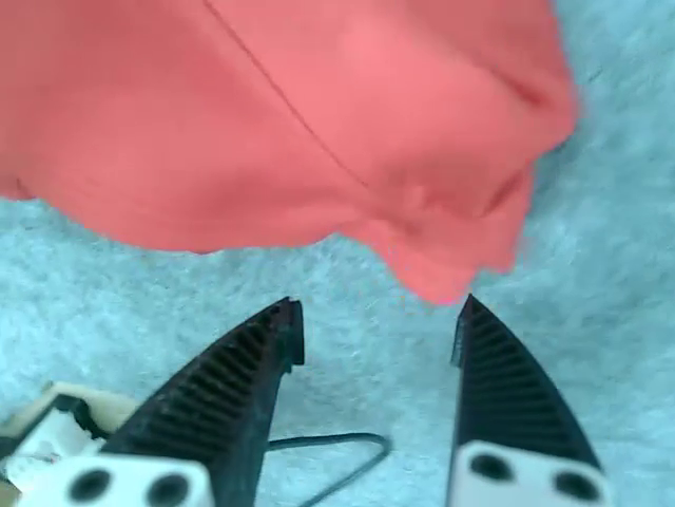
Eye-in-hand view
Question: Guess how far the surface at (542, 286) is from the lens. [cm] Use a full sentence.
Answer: Measured from the camera, the surface at (542, 286) is 18.1 cm away.

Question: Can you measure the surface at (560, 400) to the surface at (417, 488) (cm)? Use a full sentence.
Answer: Measured point to point, the surface at (560, 400) and the surface at (417, 488) are 19.4 cm apart.

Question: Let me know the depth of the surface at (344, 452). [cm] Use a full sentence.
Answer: In this image, the depth of the surface at (344, 452) is roughly 24.6 cm.

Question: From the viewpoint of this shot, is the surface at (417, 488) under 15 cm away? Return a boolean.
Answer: False

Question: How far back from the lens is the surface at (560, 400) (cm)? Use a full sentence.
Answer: The camera sees the surface at (560, 400) at a depth of 9.0 cm.

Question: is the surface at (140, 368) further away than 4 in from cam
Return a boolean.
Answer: True

